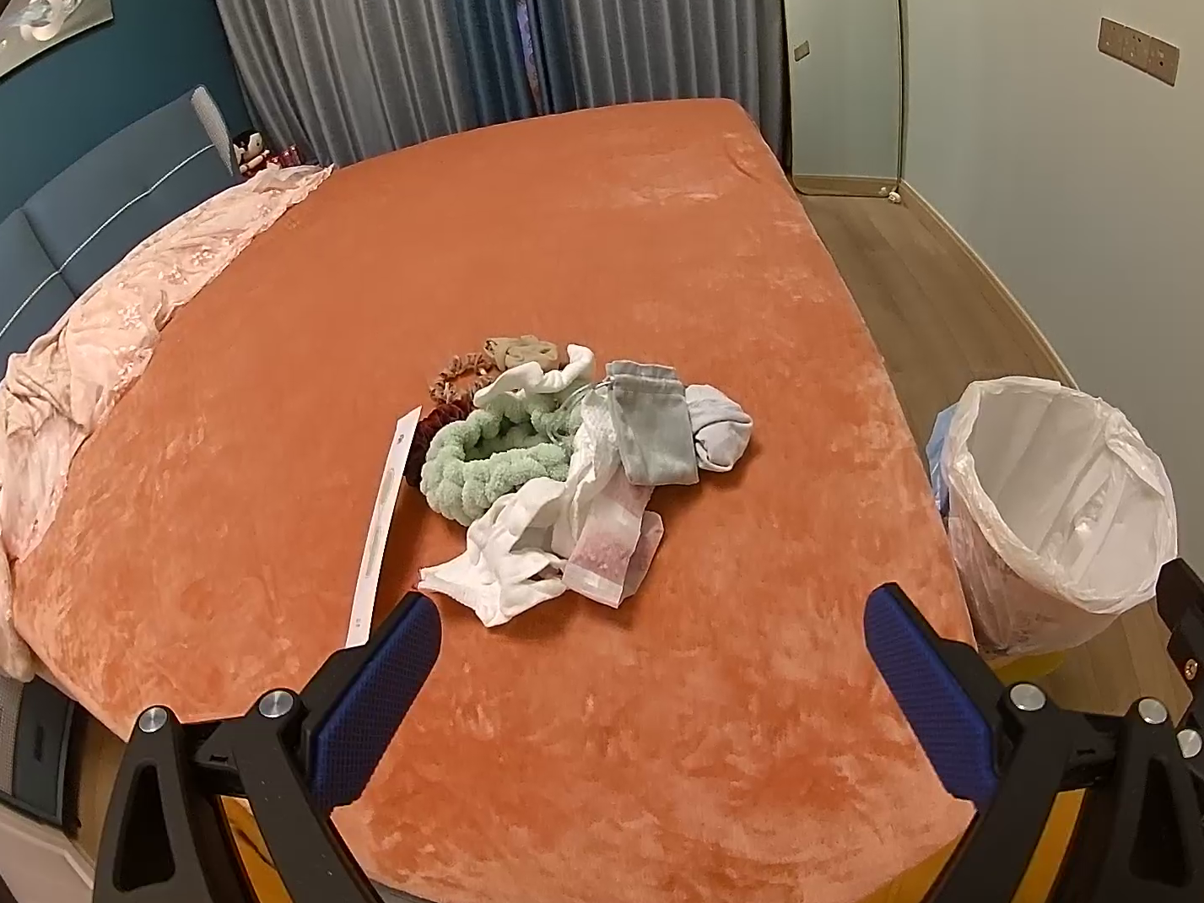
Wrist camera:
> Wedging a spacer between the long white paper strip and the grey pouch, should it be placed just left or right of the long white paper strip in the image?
Right.
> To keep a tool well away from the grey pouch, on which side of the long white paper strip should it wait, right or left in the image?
Left.
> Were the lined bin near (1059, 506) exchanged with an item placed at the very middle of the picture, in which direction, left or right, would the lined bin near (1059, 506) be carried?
Left.
